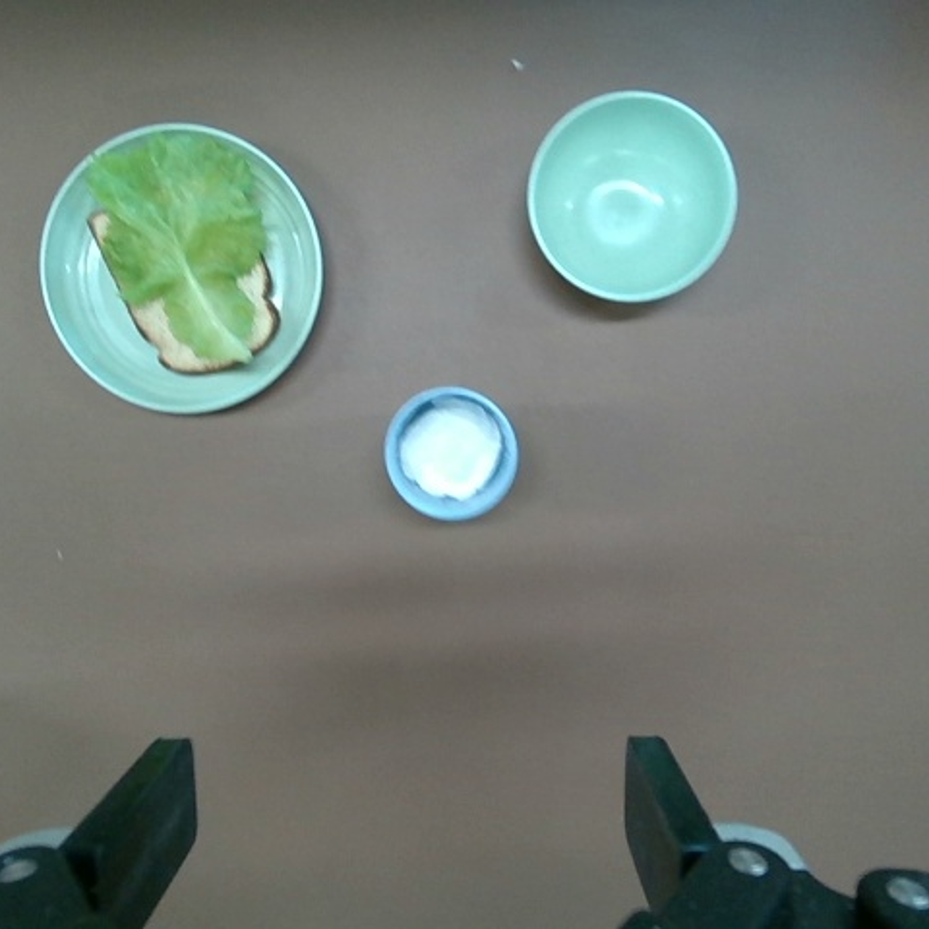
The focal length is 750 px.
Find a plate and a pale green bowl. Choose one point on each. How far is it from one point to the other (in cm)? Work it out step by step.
Plate: pixel (93, 324), depth ≈ 53.7 cm
Pale green bowl: pixel (631, 192), depth ≈ 52.9 cm
Difference in the image plane ≈ 39.6 cm
Depth difference = 53.7 - 52.9 = 0.8 cm
Straight-line distance = sqrt(difference in the image plane^2 + depth difference^2) = sqrt(39.6^2 + 0.8^2) = 39.6 cm
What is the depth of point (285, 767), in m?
0.574
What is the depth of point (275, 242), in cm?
54.1
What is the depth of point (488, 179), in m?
0.541
